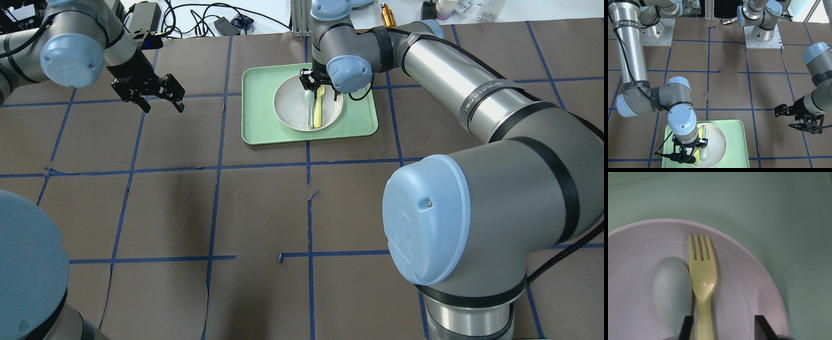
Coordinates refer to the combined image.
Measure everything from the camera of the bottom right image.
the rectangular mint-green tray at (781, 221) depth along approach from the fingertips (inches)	0.9
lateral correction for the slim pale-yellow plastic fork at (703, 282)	left
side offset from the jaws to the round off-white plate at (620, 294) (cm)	left: 9.6
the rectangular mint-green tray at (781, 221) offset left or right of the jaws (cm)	right: 5.4
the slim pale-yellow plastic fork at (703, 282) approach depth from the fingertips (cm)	0.9
